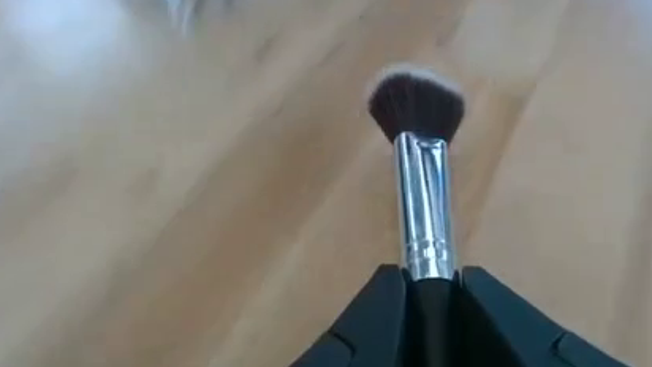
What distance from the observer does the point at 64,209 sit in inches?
6.31

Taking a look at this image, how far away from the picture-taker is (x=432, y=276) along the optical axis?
93 mm

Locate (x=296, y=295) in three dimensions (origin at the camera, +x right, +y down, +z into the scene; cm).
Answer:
(-0.7, 2.9, 13.5)

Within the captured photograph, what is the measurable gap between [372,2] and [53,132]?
139 millimetres

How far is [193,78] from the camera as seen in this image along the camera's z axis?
20.0 cm

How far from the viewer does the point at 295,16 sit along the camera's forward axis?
22.7 cm

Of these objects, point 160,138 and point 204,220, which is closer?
point 204,220

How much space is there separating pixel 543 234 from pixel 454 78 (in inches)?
3.01

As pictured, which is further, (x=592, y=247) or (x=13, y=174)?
(x=13, y=174)

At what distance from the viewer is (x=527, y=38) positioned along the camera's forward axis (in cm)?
20.9

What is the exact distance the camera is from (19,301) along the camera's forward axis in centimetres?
14.0

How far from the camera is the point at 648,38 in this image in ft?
0.675

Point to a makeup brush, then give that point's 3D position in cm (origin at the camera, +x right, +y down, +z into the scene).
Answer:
[428,200], at (2.1, 0.3, 10.4)

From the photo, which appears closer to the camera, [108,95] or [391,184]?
[391,184]

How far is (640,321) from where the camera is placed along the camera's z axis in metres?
0.121

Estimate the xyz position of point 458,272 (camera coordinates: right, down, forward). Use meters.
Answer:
(0.027, 0.018, 0.100)

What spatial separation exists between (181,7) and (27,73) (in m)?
0.067

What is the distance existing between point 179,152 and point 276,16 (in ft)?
0.283
